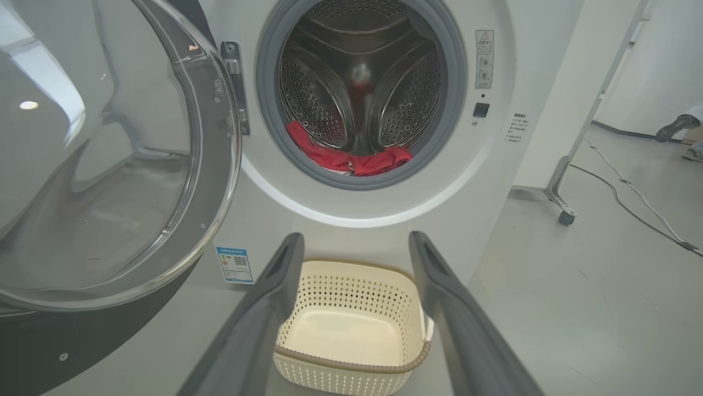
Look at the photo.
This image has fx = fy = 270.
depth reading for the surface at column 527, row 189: 109.1 centimeters
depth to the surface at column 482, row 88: 36.0 centimeters
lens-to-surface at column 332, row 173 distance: 43.9 centimeters
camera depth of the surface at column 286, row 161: 42.5 centimeters
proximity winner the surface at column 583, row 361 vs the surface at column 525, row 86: the surface at column 525, row 86
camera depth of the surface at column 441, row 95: 38.7 centimeters
